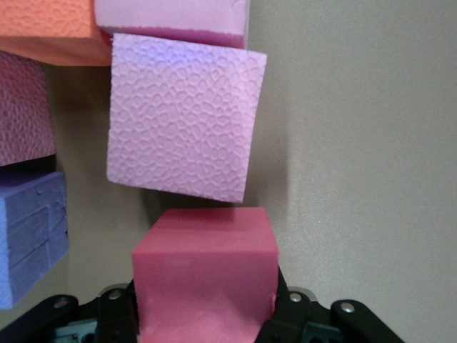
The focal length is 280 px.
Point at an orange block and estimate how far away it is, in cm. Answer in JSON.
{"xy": [47, 32], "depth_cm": 10.9}
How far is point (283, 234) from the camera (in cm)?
18.2
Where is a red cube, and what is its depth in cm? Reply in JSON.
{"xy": [203, 279], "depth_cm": 11.1}
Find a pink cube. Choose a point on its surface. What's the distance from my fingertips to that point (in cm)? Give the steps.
Where the fingertips would meet: pixel (213, 279), depth ≈ 16.4 cm
Pink cube: pixel (182, 118), depth ≈ 11.0 cm
Ahead = object depth - fingertip depth = 11.0 - 16.4 = -5.4 cm
Right of the fingertips ≈ -0.9 cm
Down from the fingertips ≈ -8.5 cm
Total distance = sqrt(ahead^2 + right^2 + down^2) = sqrt((-5.4)^2 + (-0.9)^2 + (-8.5)^2) = 10.1 cm
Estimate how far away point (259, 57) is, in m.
0.104
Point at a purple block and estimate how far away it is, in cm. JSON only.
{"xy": [28, 236], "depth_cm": 15.0}
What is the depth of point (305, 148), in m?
0.171
